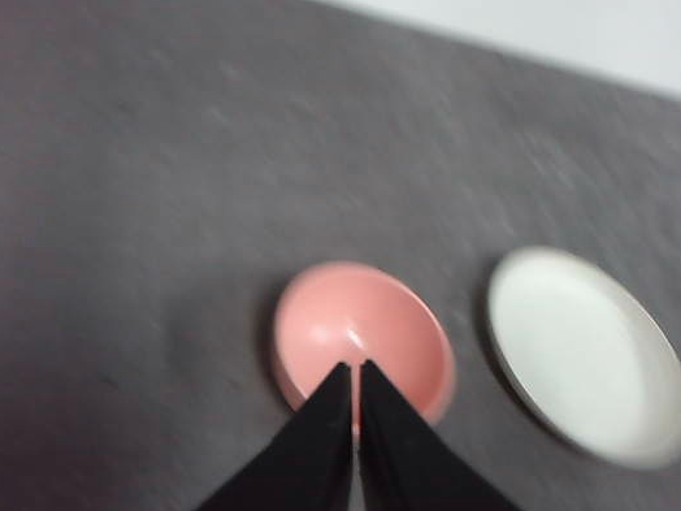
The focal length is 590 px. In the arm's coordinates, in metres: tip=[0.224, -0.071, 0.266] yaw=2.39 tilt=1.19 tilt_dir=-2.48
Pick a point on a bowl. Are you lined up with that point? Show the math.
Bowl: at (368, 329)
Spot straight below the gripper: below the image
Gap right in the image ≈ 0.094 m
Gap up in the image ≈ 0.191 m
Image right, in the arm's axes = (cos(yaw), sin(yaw)) = (cos(2.39), sin(2.39)) = (-0.731, 0.683)
Image up, in the arm's axes = (-sin(yaw), cos(yaw)) = (-0.683, -0.731)
Move = gap right × image right + gap up × image up = 0.094 × (-0.731, 0.683) + 0.191 × (-0.683, -0.731) = (-0.199, -0.075) m
New position = tip + move = (0.224, -0.071) + (-0.199, -0.075) = (0.025, -0.146) m
Distance to move = √((-0.199)² + (-0.075)²) = 0.213 m
Lined up (within 0.02 m)? 0.213 ≥ 0.02, so no
